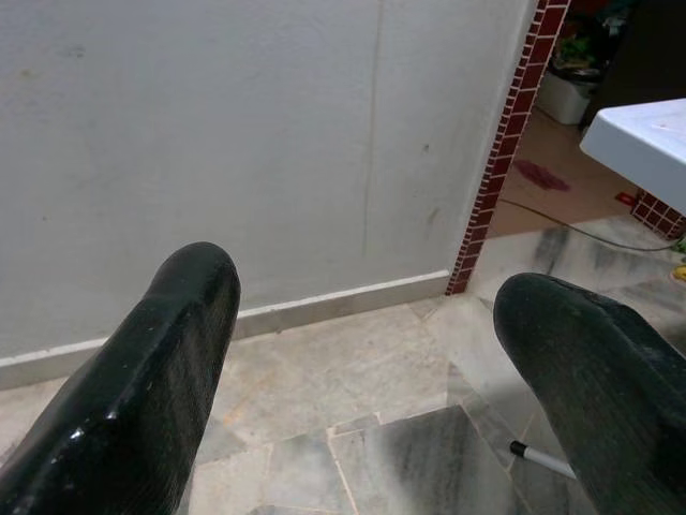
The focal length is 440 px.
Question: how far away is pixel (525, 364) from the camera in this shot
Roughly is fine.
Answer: 9 cm

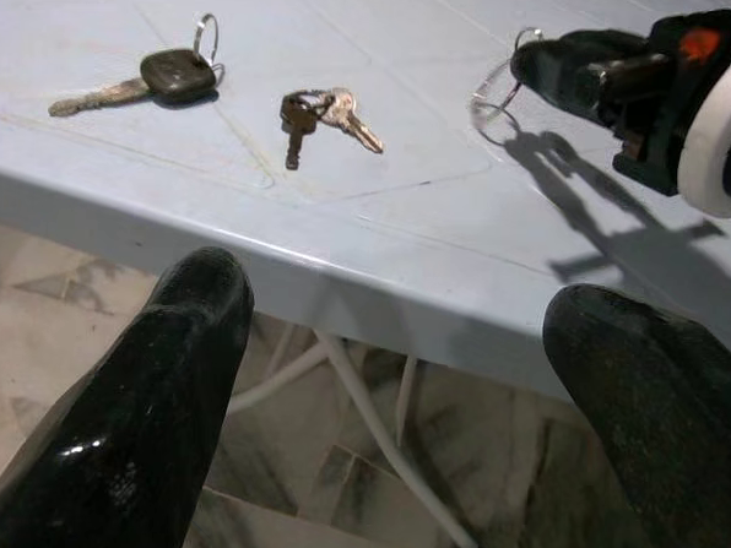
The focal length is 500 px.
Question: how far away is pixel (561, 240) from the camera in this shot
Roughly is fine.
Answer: 23 cm

